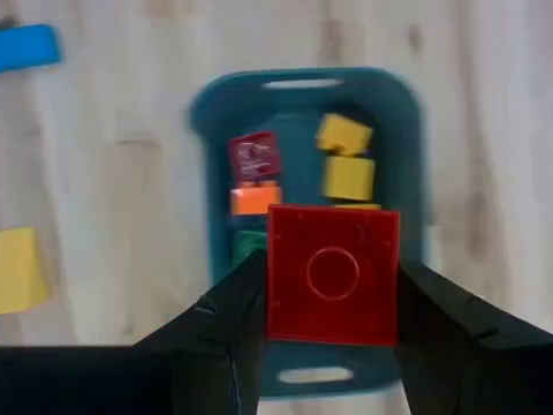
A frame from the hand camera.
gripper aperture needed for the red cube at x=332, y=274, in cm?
About 3.1 cm

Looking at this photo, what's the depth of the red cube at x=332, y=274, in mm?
About 86 mm

